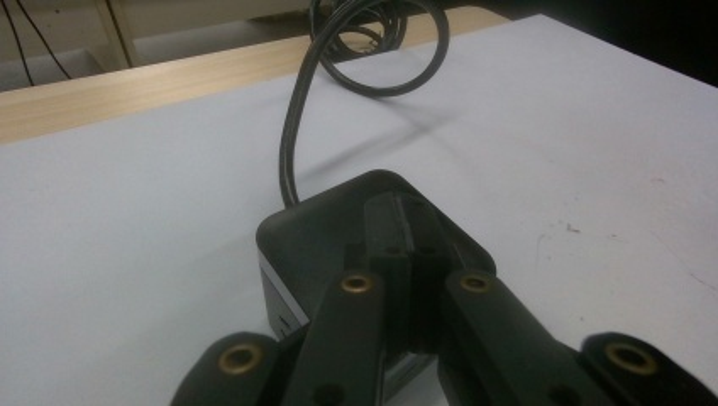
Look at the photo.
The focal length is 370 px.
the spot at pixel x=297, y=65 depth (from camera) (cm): 34
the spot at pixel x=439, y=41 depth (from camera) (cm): 23
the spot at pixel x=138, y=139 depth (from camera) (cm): 22
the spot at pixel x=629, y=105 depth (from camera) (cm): 32
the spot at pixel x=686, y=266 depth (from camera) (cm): 20
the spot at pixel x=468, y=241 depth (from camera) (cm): 10
